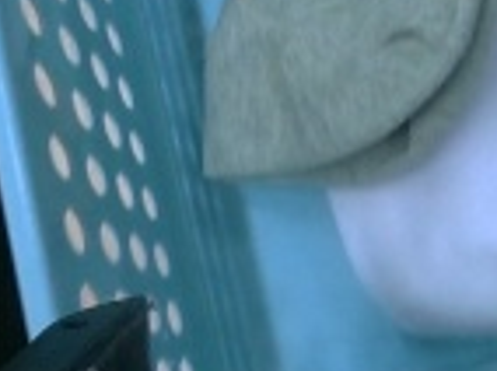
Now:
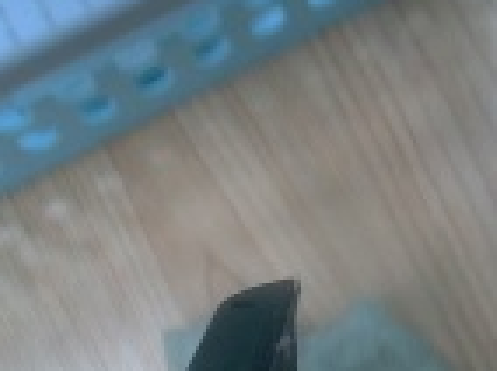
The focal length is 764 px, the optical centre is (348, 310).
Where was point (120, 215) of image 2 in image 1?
out of view
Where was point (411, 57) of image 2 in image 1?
out of view
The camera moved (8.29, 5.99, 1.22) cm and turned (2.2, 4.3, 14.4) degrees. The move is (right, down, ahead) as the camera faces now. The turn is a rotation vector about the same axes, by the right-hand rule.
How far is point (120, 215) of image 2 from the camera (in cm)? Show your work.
Match in image 1: out of view, so can't triangulate
Depth ≈ 19.6 cm
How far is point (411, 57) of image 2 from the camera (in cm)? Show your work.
Match in image 1: out of view, so can't triangulate
Depth ≈ 19.9 cm
